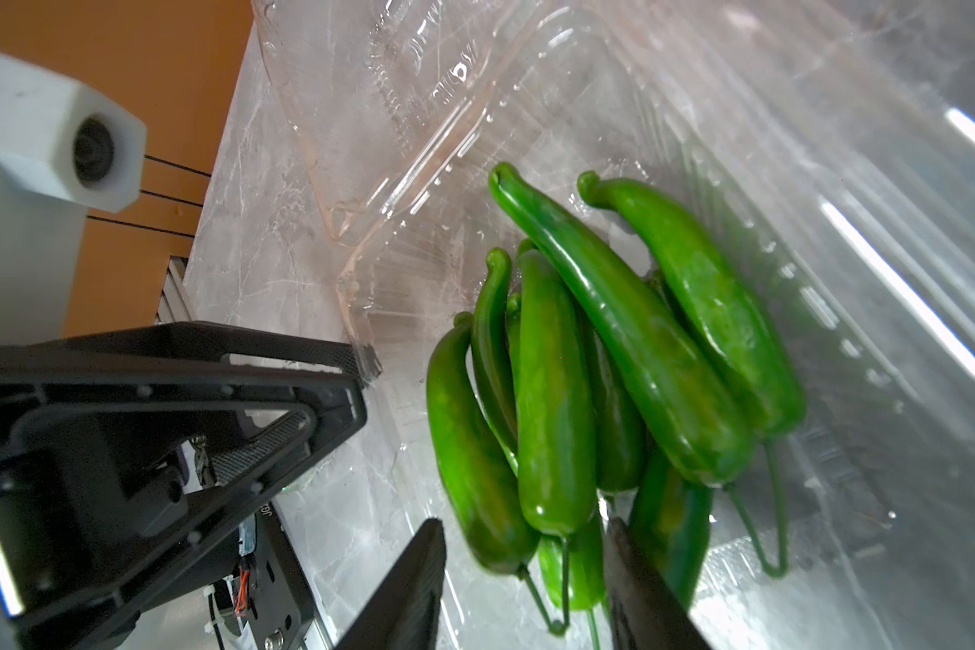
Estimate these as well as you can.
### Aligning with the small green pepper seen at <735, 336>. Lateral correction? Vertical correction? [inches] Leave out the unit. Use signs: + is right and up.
[2.1, 1.7]

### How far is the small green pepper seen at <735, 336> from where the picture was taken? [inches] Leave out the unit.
3.8

